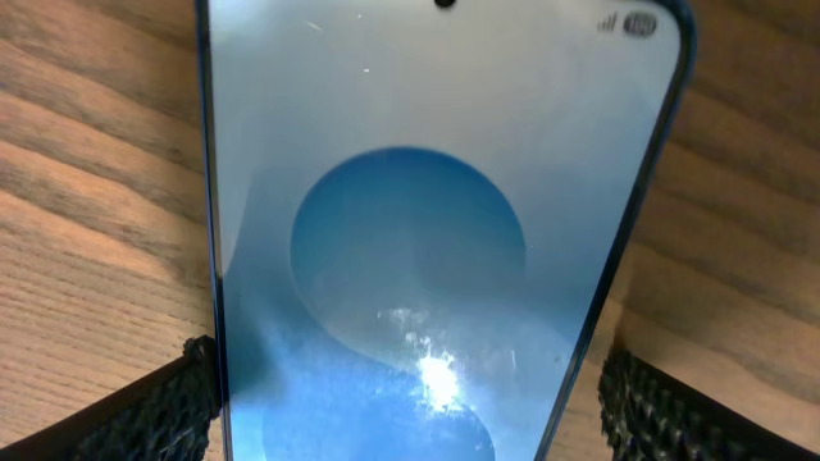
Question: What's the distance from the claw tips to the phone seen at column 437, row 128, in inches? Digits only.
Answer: 2.2

